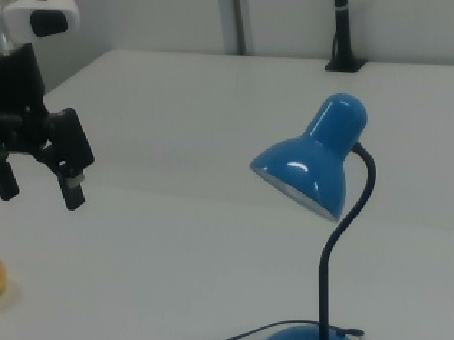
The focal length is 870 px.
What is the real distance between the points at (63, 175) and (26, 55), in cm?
11.9
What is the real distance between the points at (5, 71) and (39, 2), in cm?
7.0
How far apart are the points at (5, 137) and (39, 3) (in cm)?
14.4
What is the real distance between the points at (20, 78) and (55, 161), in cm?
8.6
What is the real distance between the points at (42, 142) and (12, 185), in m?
0.093
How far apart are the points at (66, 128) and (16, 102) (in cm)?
5.2
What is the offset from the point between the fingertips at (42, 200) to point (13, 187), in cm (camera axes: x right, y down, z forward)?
-3.5, -1.5, 2.1
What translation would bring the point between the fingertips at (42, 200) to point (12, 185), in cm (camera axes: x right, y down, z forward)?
-3.6, -1.6, 1.9
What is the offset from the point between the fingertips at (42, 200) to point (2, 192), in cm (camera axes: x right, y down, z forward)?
-4.4, -0.8, 0.9
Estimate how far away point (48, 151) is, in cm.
84.8
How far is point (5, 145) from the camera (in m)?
0.871
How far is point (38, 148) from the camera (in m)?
0.843
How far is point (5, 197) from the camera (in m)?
0.919
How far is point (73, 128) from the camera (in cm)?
83.2
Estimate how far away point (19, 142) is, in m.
0.845
